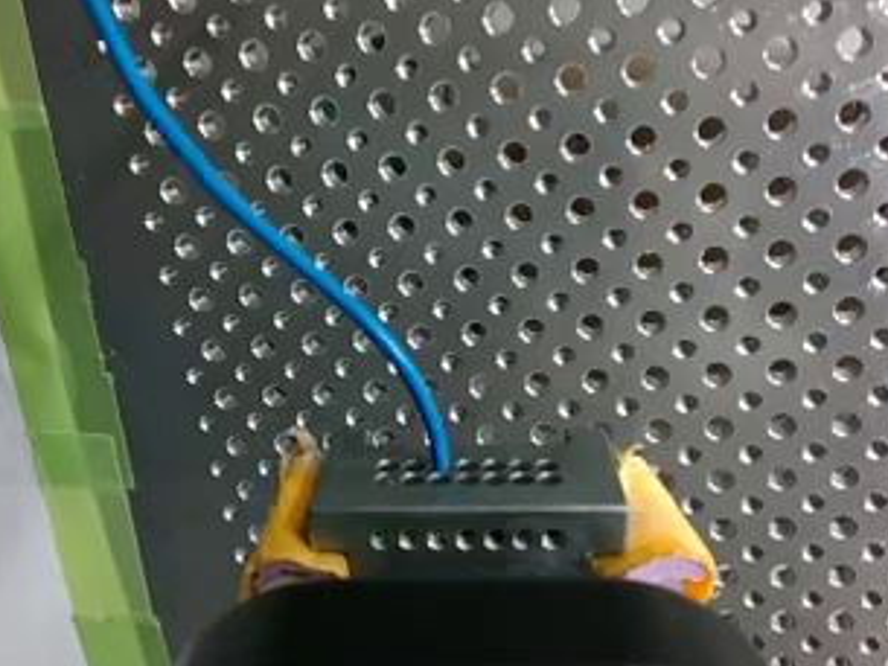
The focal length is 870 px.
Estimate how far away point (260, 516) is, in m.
0.354
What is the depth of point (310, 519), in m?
0.115
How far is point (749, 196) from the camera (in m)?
0.271
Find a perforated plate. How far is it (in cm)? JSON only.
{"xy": [685, 207], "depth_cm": 27.6}
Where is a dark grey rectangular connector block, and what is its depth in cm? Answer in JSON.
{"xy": [505, 519], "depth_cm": 10.8}
